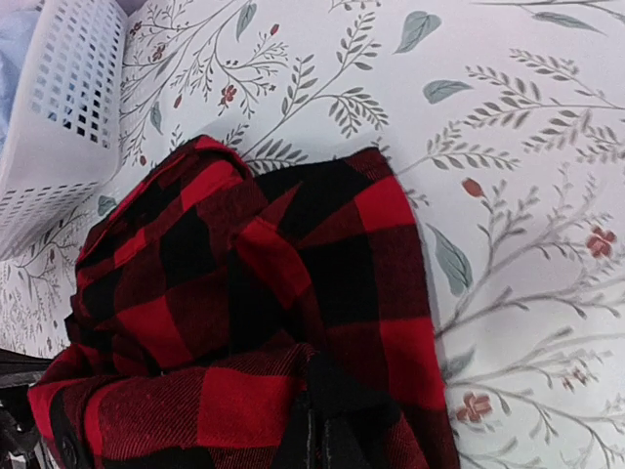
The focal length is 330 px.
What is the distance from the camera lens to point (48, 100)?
150mm

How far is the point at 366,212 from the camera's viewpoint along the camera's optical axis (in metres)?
0.133

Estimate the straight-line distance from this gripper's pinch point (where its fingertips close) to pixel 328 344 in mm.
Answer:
40

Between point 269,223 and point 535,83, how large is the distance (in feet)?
0.454

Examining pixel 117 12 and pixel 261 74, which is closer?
pixel 261 74

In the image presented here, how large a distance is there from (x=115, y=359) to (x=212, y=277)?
0.100 meters

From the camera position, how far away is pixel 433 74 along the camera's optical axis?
139 millimetres

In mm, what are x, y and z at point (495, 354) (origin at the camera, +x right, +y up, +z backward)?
(76, -51, -120)

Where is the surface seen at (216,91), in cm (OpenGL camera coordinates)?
(-6.3, 9.0, -19.4)

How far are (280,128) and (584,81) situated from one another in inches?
6.18

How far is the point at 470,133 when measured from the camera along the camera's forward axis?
0.131 m

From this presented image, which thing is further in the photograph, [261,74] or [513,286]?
[261,74]

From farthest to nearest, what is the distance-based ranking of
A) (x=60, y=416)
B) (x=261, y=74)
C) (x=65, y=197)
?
1. (x=65, y=197)
2. (x=261, y=74)
3. (x=60, y=416)

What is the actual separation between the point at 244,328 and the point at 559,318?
137mm

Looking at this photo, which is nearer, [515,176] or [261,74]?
[515,176]

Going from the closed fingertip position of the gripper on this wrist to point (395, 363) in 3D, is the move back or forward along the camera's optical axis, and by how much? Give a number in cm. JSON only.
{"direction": "forward", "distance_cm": 3.0}

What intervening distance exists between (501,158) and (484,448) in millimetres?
130

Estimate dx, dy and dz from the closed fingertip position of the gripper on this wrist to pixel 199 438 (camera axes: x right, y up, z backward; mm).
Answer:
(-41, -18, -2)

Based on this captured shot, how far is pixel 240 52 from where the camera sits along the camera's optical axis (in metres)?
0.189

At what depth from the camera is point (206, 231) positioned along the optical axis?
155mm

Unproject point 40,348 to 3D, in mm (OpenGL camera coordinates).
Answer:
(-340, -143, -299)

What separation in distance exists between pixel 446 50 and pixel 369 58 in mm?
40

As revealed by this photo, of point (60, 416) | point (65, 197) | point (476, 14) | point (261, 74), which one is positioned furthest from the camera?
point (65, 197)

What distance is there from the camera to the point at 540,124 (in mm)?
118

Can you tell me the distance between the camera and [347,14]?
6.29 inches

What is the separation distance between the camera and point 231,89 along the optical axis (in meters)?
0.188

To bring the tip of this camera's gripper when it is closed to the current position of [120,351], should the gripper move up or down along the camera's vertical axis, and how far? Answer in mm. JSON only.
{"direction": "down", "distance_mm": 22}
